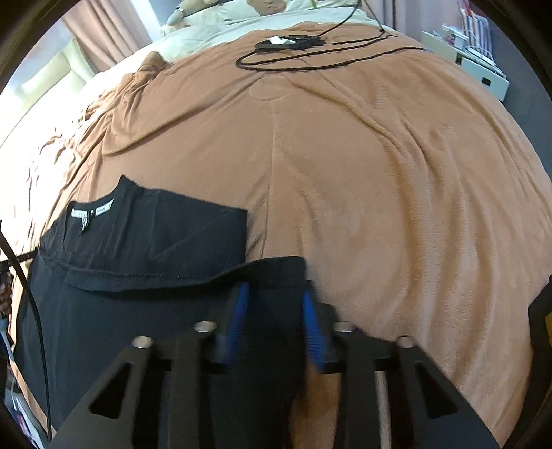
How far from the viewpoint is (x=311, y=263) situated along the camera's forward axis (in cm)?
14.1

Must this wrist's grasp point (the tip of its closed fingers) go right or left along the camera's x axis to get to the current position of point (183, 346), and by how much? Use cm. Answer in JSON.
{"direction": "left", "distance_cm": 3.4}

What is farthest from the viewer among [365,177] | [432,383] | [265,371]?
[365,177]

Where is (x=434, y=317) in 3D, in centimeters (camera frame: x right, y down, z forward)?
(10.2, 5.2, 10.5)

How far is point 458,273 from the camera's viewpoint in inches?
4.38

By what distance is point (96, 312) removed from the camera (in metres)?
0.162

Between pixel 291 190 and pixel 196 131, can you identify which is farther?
pixel 196 131

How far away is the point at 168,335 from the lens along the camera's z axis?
5.47 inches

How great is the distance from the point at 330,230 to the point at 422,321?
89mm

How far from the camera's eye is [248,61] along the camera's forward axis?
285 millimetres

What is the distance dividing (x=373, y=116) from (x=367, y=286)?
0.555 feet

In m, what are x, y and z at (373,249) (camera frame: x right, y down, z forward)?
(0.066, 0.009, 0.135)

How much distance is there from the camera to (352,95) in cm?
20.2

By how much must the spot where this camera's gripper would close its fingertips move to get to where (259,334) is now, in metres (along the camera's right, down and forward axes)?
(-0.011, 0.027, 0.003)

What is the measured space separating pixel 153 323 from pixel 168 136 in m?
0.233

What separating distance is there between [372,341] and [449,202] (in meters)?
0.137

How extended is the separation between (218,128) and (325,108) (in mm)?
123

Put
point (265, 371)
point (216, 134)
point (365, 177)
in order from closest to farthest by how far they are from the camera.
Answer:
point (265, 371) < point (365, 177) < point (216, 134)

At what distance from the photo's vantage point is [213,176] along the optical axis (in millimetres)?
198

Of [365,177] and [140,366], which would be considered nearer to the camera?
[140,366]

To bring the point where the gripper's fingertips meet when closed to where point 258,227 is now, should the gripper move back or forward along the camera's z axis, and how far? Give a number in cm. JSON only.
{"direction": "forward", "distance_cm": 3.4}

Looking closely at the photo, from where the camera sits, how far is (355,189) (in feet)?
0.519

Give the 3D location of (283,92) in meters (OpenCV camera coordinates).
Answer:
(0.011, -0.178, 0.232)

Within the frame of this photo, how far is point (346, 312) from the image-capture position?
122 millimetres

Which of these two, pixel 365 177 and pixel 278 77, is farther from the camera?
pixel 278 77

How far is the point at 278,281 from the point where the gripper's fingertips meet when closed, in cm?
1.2

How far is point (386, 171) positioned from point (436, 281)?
9.5cm
